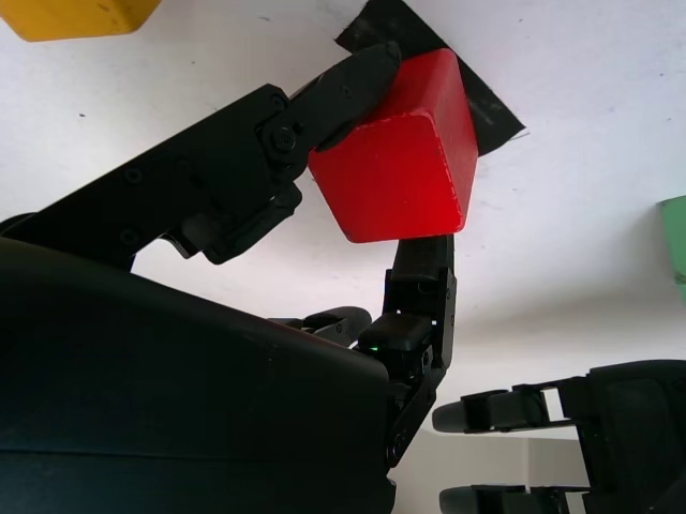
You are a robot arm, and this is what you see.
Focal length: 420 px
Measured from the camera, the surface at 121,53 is 7 inches away.
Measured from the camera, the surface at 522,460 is 56 inches away.
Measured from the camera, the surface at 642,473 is 7 inches away.
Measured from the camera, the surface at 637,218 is 8 inches away.
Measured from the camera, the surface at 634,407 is 8 inches away.
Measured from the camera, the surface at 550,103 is 7 inches away.
